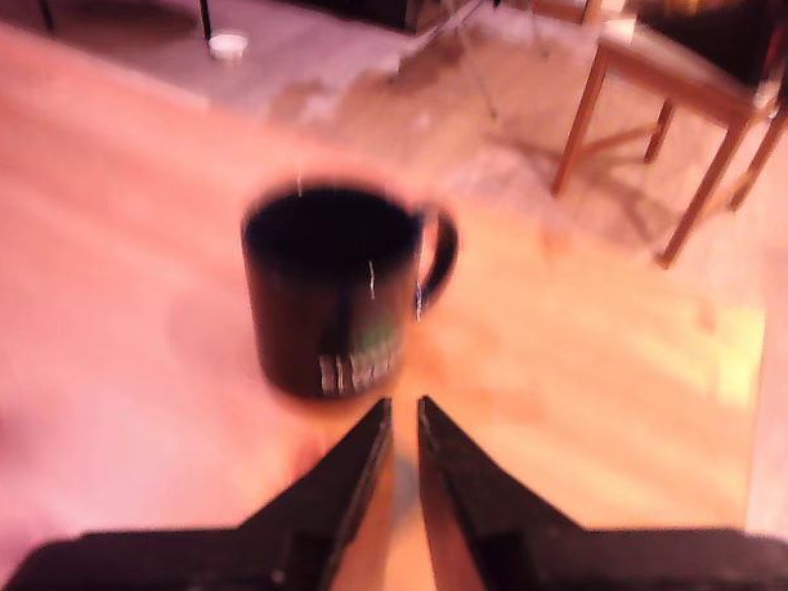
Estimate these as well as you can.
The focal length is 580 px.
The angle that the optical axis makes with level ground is 46°.
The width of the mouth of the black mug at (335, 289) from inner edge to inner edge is 76 mm.
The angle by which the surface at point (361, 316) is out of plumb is 1°.
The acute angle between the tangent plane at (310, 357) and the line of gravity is 1°.
